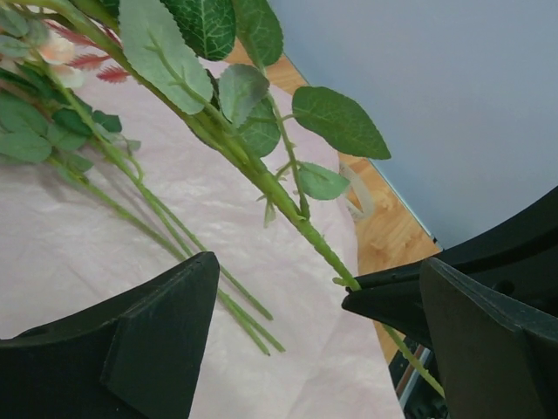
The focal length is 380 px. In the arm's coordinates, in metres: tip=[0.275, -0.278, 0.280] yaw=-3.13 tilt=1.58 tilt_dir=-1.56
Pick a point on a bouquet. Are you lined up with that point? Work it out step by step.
Bouquet: at (15, 65)
Spot straight below the gripper: (146, 399)
Error right in the image ≈ -0.209 m
Error up in the image ≈ 0.238 m
Image right, in the arm's axes = (cos(yaw), sin(yaw)) = (cos(-3.13), sin(-3.13)) = (-1.000, -0.012)
Image up, in the arm's axes = (-sin(yaw), cos(yaw)) = (0.012, -1.000)
Move = error right × image right + error up × image up = -0.209 × (-1.000, -0.012) + 0.238 × (0.012, -1.000) = (0.212, -0.235) m
New position = tip + move = (0.275, -0.278) + (0.212, -0.235) = (0.487, -0.513) m
Length of the move = √(0.212² + (-0.235)²) = 0.316 m
Lined up (within 0.02 m)? 0.316 ≥ 0.02, so no
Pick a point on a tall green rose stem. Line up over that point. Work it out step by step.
Tall green rose stem: at (202, 122)
Spot straight below the gripper: (146, 399)
Error right in the image ≈ -0.059 m (as if seen from straight overhead; perspective puts the point's pixel right of the landing spot)
Error up in the image ≈ 0.029 m
Image right, in the arm's axes = (cos(yaw), sin(yaw)) = (cos(-3.13), sin(-3.13)) = (-1.000, -0.012)
Image up, in the arm's axes = (-sin(yaw), cos(yaw)) = (0.012, -1.000)
Move = error right × image right + error up × image up = -0.059 × (-1.000, -0.012) + 0.029 × (0.012, -1.000) = (0.059, -0.028) m
New position = tip + move = (0.275, -0.278) + (0.059, -0.028) = (0.334, -0.306) m
Length of the move = √(0.059² + (-0.028)²) = 0.065 m
Lined up before moving (within 0.02 m)? 0.065 ≥ 0.02, so no
